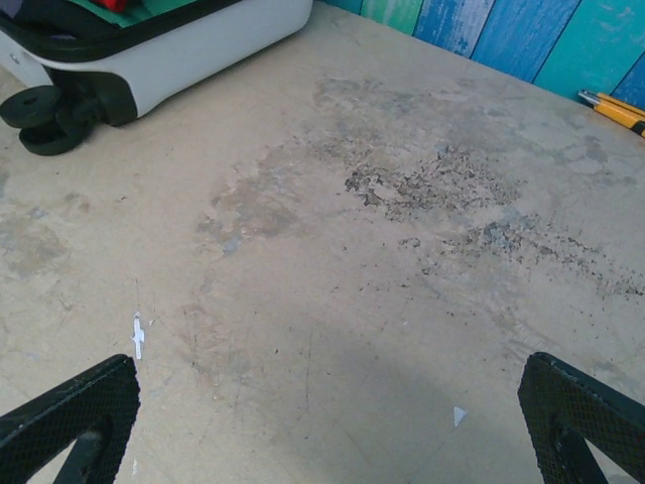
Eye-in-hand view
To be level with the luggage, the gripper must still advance 307 mm.
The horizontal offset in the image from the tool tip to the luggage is 216 mm to the left.
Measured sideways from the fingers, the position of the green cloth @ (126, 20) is 191 mm to the left.
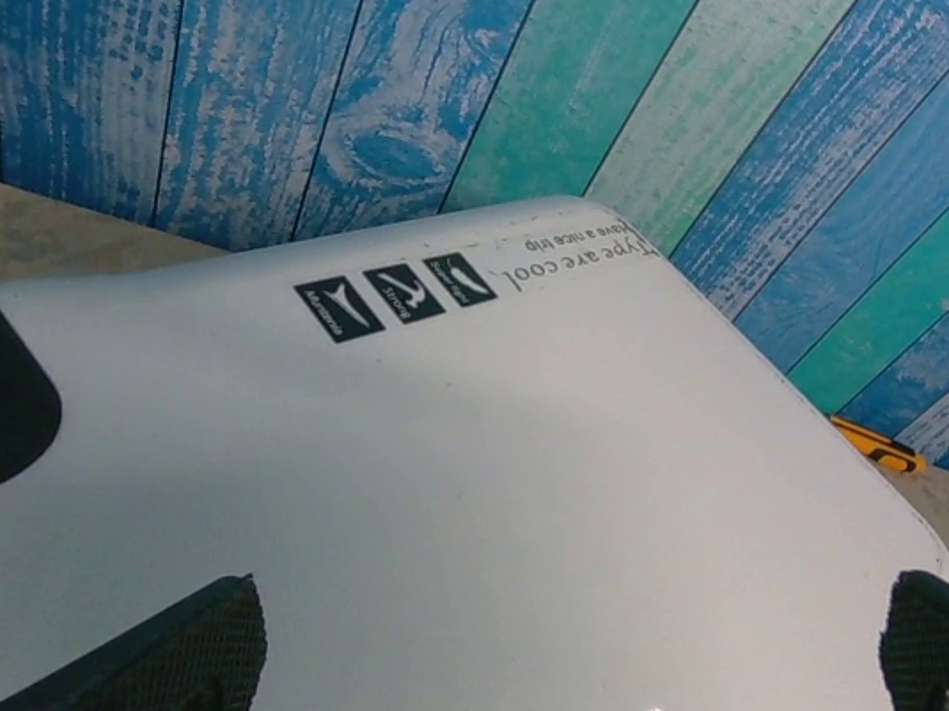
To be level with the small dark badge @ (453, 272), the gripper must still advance 194 mm.
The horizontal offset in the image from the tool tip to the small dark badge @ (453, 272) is 48 mm to the left.
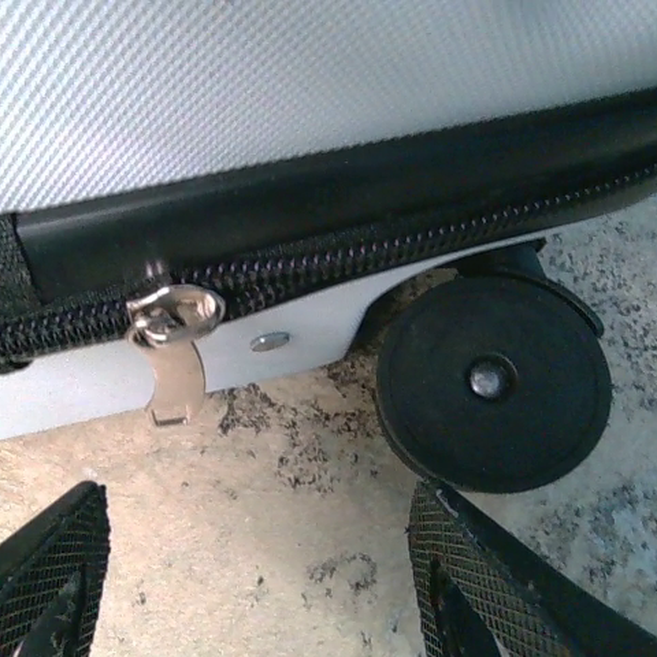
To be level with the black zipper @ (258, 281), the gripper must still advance 5 mm.
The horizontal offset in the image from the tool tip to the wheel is 61 mm to the right.
